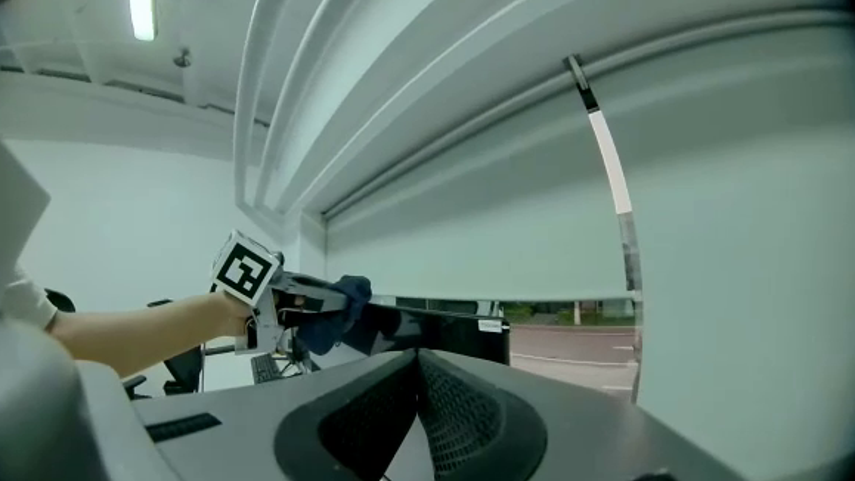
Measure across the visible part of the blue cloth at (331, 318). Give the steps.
Physical span ≈ 14.1 cm
Opposite edges: (308, 347), (365, 277)
Span in the image = sqrt((365 - 308)^2 + (347 - 277)^2) = 90 px
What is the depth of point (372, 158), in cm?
99.9
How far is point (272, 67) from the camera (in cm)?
158.8
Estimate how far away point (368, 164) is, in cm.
104.3
